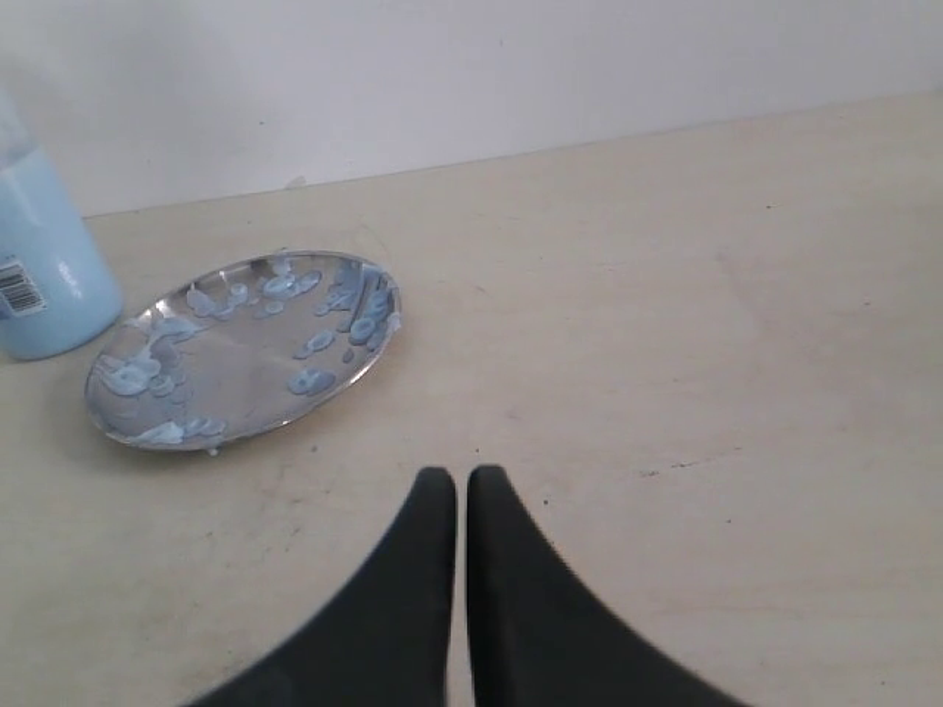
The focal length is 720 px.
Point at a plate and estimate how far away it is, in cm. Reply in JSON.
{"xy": [260, 339], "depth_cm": 50.6}
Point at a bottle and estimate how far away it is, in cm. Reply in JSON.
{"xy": [61, 293], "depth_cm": 52.3}
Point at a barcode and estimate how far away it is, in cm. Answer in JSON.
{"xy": [24, 301], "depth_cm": 51.1}
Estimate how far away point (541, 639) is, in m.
0.07
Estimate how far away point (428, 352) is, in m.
0.46
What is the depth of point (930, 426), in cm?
34.1
